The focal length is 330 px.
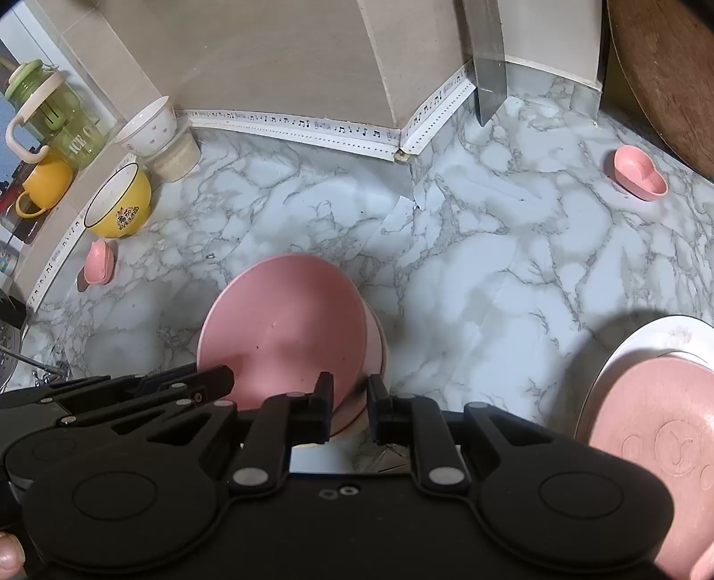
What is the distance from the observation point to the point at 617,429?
0.147m

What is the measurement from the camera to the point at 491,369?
0.725 ft

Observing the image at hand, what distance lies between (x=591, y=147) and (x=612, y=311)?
21.2 centimetres

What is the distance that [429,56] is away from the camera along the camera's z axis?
232mm

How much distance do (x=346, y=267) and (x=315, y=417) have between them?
8.30 inches

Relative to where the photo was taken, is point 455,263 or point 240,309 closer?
point 240,309

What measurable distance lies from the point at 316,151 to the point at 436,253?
168mm

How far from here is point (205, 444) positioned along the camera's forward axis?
0.066 metres

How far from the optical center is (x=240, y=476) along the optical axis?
2.18 inches

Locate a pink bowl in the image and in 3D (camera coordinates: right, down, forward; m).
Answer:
(286, 330), at (-0.039, 0.017, 0.200)

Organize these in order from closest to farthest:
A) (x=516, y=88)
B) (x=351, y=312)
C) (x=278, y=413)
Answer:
(x=278, y=413) < (x=351, y=312) < (x=516, y=88)

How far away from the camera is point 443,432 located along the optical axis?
75 millimetres

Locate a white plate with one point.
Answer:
(643, 335)

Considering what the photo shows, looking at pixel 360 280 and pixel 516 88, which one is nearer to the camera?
pixel 360 280

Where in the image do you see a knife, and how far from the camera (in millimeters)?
(489, 58), 272 millimeters

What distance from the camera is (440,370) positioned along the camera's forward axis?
0.232 metres

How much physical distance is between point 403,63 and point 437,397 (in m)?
0.260

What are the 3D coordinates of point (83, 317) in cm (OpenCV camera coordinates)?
(-42.4, 2.5, 40.4)

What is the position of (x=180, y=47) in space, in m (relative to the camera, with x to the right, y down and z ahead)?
(-0.212, -0.321, 0.283)

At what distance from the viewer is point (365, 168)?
304mm

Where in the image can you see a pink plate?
[647,446]
